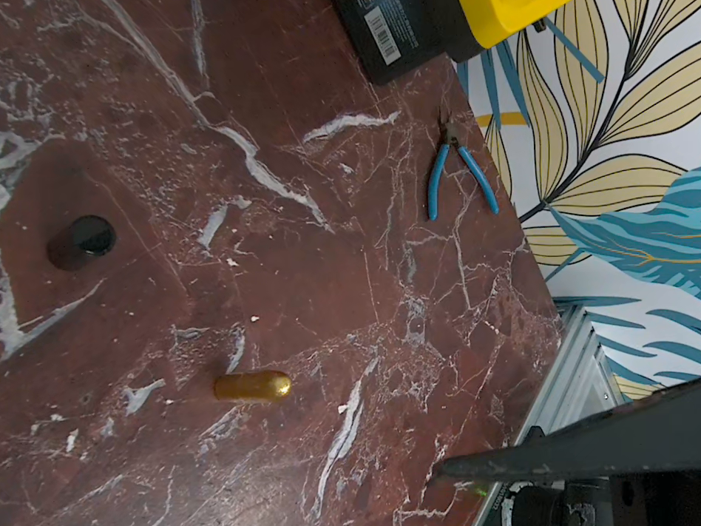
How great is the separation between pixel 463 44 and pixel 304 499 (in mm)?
354

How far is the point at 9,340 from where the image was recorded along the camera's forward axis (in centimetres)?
29.8

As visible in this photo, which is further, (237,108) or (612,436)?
(237,108)

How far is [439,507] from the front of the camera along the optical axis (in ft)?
1.51

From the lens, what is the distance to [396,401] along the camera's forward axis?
451 mm

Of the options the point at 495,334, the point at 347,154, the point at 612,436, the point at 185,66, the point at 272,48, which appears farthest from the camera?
the point at 495,334

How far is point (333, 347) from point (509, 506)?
26.9 centimetres

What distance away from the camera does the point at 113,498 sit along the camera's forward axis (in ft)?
1.02

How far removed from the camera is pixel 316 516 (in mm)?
384

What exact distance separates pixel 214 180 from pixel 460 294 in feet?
0.90

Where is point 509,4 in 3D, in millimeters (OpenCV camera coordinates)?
(122, -183, 367)

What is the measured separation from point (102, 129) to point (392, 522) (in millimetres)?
349

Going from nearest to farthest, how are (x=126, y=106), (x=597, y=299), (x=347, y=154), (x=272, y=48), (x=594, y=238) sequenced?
(x=126, y=106) < (x=272, y=48) < (x=347, y=154) < (x=594, y=238) < (x=597, y=299)

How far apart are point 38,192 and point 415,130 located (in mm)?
330

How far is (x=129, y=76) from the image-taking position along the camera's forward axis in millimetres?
359

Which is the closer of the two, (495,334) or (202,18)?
(202,18)

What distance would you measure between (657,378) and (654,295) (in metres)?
0.15

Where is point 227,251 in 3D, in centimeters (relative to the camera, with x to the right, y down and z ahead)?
(-8.2, -0.7, 37.8)

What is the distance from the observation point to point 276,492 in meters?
0.37

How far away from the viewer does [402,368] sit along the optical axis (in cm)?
46.2

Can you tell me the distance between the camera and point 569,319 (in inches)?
27.36

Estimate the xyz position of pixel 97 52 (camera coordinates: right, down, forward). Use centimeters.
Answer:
(-14.8, -12.0, 35.0)

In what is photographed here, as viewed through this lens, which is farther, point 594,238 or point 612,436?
point 594,238
